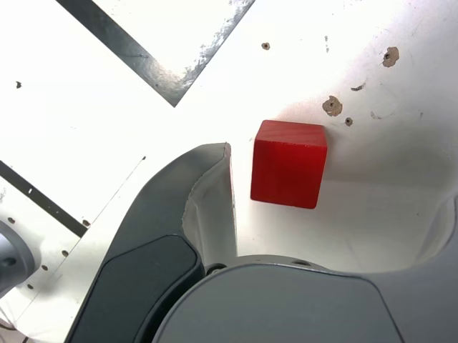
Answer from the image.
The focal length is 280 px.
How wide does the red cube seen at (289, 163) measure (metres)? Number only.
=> 0.039
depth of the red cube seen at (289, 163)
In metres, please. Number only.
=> 0.155
